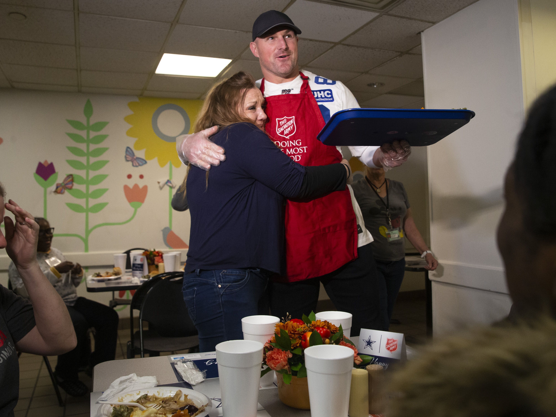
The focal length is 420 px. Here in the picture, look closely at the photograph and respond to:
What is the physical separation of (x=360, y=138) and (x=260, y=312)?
25.7 inches

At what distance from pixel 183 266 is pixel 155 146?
61.8 inches

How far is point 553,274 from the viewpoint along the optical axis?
288mm

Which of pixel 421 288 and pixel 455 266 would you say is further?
pixel 421 288

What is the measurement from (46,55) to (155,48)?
3.39ft

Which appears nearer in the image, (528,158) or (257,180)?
(528,158)

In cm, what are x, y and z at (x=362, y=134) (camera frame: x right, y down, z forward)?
(25, -22, 127)

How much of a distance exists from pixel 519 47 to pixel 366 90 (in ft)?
9.01

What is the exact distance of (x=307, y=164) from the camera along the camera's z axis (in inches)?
60.1

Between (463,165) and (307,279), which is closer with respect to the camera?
(307,279)

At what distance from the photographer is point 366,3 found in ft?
10.1

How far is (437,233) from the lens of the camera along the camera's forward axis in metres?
3.27

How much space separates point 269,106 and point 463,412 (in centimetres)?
141

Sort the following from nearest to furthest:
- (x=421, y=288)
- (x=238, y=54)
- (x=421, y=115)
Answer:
(x=421, y=115) → (x=238, y=54) → (x=421, y=288)

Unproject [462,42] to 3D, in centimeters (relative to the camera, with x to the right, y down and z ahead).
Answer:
(134, -120, 306)

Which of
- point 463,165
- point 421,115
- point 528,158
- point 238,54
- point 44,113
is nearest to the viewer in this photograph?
point 528,158

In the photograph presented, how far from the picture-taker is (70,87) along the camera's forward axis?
4.85 meters

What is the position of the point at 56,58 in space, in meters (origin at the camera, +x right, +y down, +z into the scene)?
(-2.07, -1.40, 3.96)

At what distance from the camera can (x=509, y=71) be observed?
2.68 m

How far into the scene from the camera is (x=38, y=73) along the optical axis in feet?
14.3

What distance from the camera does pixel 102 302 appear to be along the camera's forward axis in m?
5.08

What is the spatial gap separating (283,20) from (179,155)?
0.63m

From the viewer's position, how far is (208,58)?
413cm
